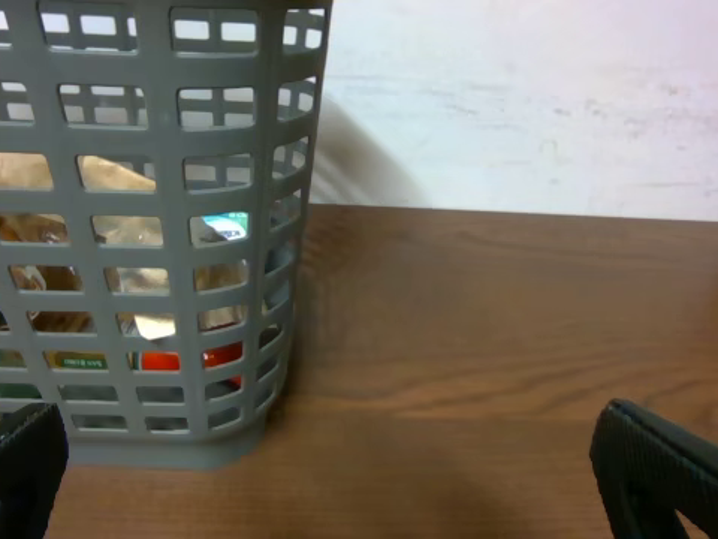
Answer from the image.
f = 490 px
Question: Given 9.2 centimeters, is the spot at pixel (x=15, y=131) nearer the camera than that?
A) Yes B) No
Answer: B

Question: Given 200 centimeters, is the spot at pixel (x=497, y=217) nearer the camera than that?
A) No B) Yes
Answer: B

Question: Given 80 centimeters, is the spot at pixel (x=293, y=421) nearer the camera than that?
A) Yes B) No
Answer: A

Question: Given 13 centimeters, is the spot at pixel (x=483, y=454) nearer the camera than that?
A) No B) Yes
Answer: A

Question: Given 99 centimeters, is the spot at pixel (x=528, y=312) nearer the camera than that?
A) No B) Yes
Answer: B

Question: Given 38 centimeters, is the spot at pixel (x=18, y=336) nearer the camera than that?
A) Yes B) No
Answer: A

